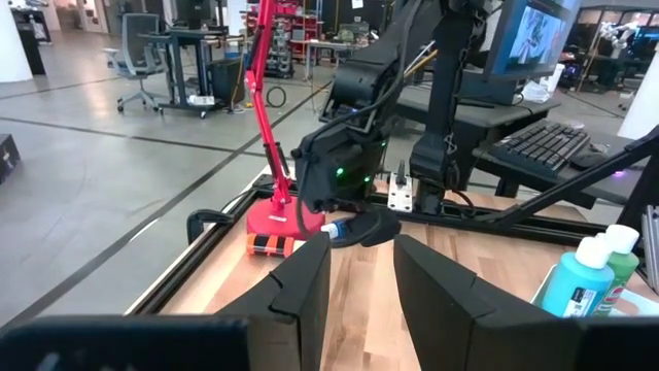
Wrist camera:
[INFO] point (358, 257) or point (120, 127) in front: point (358, 257)
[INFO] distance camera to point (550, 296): 38.7 cm
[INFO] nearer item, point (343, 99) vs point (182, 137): point (343, 99)
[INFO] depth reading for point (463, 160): 94.5 cm
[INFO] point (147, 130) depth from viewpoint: 339.5 cm
